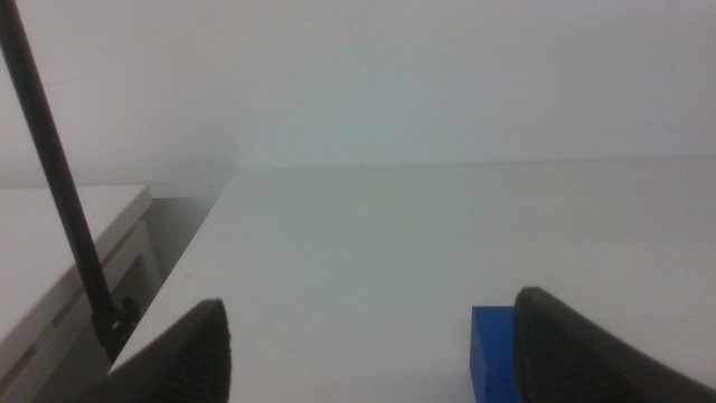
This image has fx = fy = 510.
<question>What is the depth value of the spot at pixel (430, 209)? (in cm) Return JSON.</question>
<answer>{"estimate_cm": 53.4}</answer>
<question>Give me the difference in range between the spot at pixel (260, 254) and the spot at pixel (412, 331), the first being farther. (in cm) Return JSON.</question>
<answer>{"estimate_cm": 10.6}</answer>
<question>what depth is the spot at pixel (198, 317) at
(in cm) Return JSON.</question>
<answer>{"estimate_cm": 10.3}</answer>
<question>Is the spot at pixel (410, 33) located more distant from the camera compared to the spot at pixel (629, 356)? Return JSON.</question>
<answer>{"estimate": true}</answer>
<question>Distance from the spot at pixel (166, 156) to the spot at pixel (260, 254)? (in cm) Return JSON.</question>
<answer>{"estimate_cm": 26.3}</answer>
